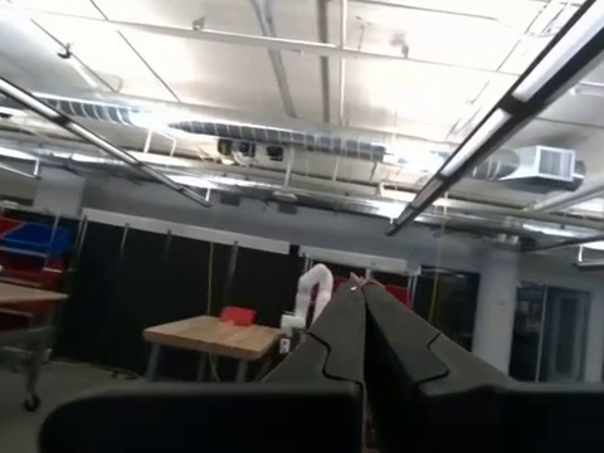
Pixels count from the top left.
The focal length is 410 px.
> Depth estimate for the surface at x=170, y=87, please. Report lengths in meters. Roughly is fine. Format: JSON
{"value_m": 4.1}
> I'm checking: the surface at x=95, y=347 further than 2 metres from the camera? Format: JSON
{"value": true}
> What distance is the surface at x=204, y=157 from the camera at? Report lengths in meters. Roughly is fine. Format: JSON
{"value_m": 5.2}
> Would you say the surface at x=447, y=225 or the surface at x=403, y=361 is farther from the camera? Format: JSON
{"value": "surface at x=447, y=225"}
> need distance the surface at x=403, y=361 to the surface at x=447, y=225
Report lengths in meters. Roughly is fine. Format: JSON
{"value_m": 5.4}
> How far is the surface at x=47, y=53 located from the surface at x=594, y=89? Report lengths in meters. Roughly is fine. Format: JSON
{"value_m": 4.5}
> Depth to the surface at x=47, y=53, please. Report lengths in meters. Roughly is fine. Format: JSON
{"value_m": 3.8}
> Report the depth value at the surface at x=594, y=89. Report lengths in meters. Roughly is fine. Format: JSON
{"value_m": 2.7}
